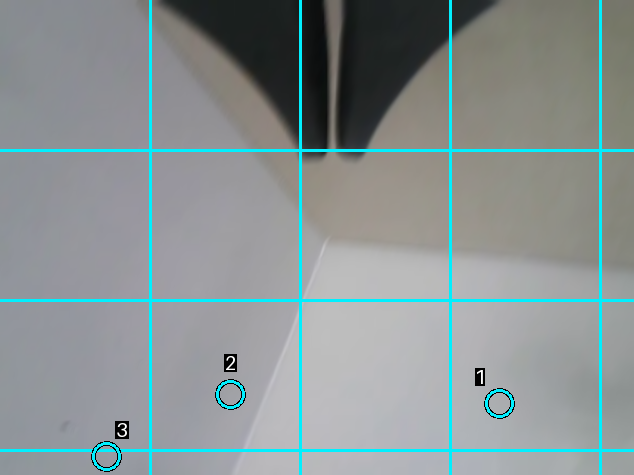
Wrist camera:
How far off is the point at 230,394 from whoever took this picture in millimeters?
Depth: 765 mm.
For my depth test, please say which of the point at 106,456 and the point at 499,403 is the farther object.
Farther: the point at 499,403
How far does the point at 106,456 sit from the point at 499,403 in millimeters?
That's roughly 479 mm.
